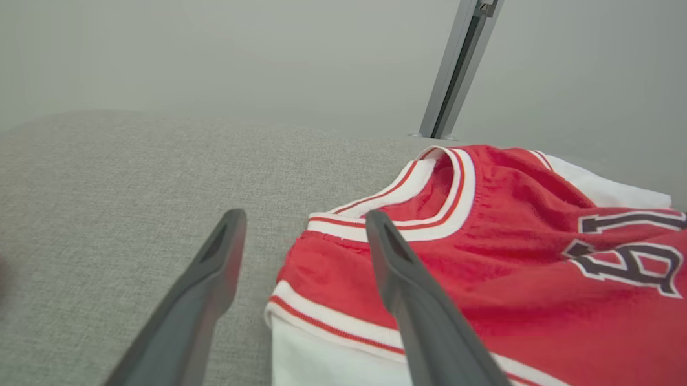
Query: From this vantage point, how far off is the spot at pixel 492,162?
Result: Approximately 0.266 meters.
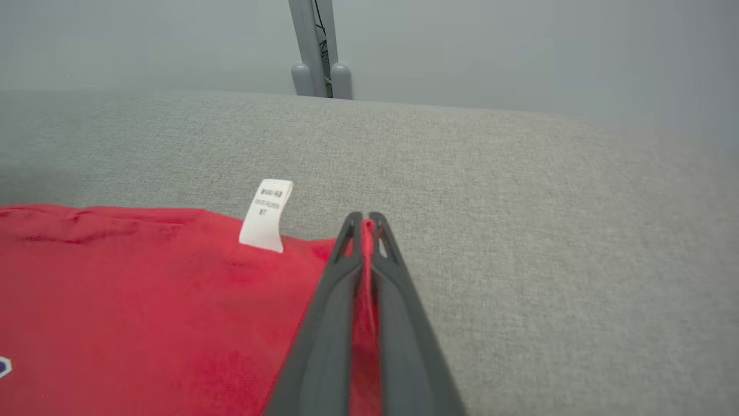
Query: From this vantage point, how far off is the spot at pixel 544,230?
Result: Approximately 0.185 meters.
